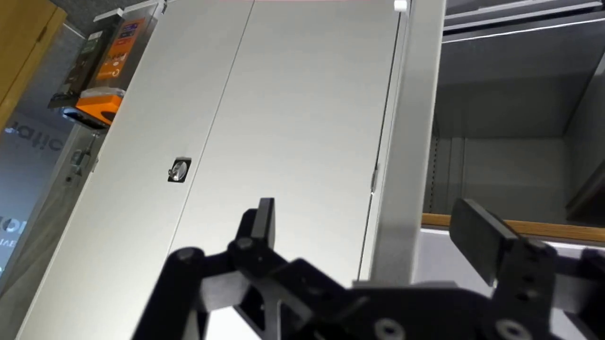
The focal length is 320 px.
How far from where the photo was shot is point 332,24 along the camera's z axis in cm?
109.2

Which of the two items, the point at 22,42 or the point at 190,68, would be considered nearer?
the point at 190,68

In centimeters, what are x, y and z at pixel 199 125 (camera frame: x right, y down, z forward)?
(-36.5, -16.3, 120.6)

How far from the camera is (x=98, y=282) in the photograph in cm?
113.1

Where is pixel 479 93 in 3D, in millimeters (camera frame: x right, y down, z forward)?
(615, -257, 1095)

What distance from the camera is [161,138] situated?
1.284 meters

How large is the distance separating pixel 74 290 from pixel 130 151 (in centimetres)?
55.4

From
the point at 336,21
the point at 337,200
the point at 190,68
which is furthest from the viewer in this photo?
the point at 190,68

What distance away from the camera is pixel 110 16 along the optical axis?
194.9 cm

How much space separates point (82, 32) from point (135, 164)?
155.6cm

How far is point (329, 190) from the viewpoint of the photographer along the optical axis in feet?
2.812

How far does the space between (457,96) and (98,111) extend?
1.699 m

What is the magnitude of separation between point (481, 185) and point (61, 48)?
102.05 inches

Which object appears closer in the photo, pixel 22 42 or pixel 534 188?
pixel 534 188

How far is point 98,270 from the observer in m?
1.152

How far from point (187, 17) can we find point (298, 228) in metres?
1.258

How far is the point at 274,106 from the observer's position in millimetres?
1064

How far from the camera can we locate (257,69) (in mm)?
1178

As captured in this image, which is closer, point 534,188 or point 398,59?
point 398,59

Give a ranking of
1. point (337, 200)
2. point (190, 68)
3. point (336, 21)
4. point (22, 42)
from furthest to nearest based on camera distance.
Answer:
point (22, 42), point (190, 68), point (336, 21), point (337, 200)

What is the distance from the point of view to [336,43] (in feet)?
3.442

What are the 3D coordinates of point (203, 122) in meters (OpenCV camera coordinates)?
(-0.352, -0.176, 1.204)

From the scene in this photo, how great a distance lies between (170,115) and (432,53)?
129.8 centimetres
